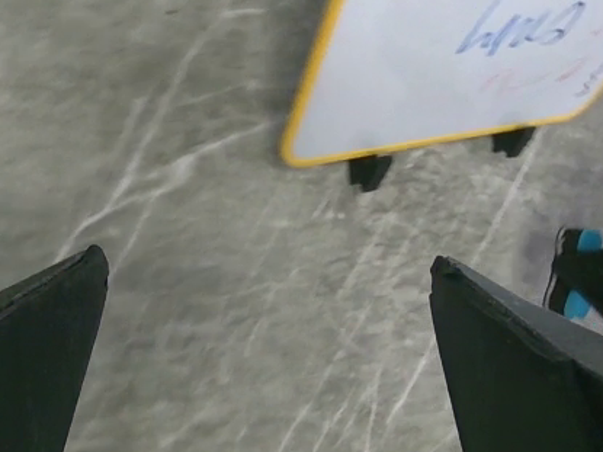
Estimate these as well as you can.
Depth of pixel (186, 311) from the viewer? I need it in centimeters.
In camera coordinates, pixel (186, 311) has a depth of 35.0cm.
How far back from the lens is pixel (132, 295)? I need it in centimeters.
The range from the camera to pixel (132, 295) is 33.1cm.
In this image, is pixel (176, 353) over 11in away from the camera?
Yes.
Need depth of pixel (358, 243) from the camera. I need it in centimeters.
The distance between the lens and pixel (358, 243) is 41.3cm.
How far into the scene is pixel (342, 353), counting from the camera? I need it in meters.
From where the picture was taken, pixel (342, 353) is about 0.420m away.
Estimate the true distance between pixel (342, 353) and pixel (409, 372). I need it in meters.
Measured in 3D, the distance from pixel (342, 353) to pixel (409, 372) is 0.072m.
